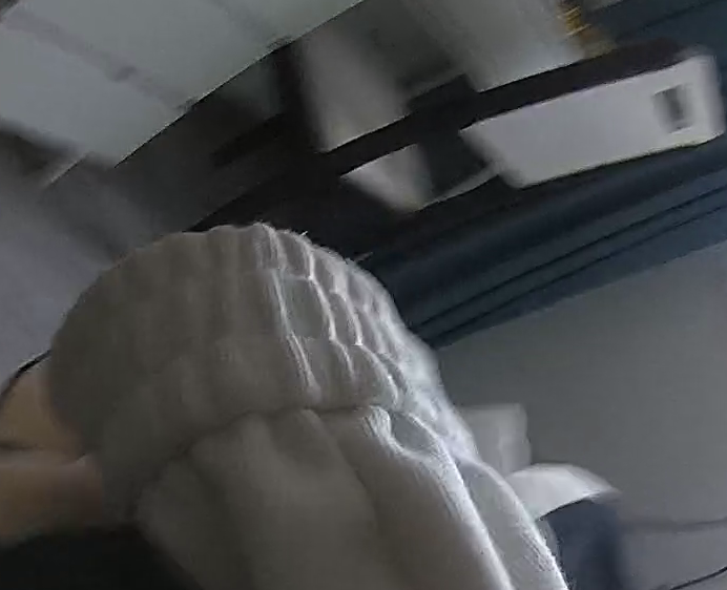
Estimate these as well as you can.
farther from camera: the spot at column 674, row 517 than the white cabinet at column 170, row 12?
yes
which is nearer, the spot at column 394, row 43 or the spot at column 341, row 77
the spot at column 341, row 77
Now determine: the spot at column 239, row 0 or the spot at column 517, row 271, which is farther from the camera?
the spot at column 517, row 271
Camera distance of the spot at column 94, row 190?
137 cm
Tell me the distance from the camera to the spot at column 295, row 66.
127 cm
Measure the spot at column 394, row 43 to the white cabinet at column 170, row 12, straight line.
82 cm
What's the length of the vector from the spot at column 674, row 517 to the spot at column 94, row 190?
141 cm
